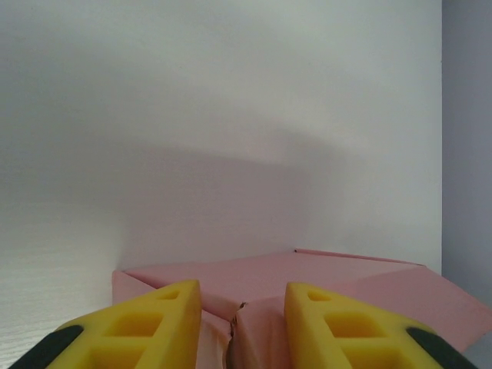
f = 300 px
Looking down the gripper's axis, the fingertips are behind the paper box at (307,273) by 5.1 cm.
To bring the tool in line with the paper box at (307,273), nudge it right.
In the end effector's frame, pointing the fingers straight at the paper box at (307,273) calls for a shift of 3.1 cm right and 3.7 cm down.
